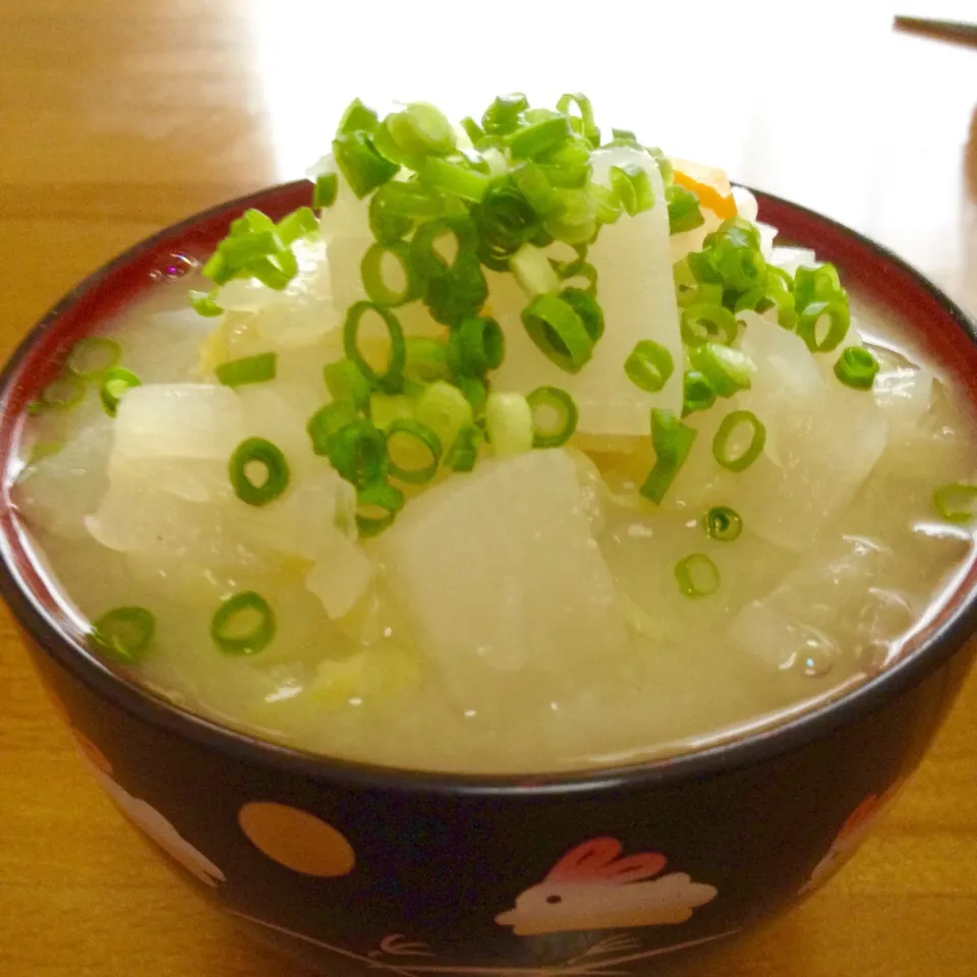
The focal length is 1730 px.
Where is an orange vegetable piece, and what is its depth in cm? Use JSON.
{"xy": [706, 186], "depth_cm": 24.2}
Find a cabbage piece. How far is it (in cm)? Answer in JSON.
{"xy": [625, 315], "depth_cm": 20.8}
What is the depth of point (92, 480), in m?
0.221
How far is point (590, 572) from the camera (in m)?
0.194
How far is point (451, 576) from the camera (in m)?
0.191
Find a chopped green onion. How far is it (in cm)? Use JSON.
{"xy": [667, 453], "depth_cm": 20.2}
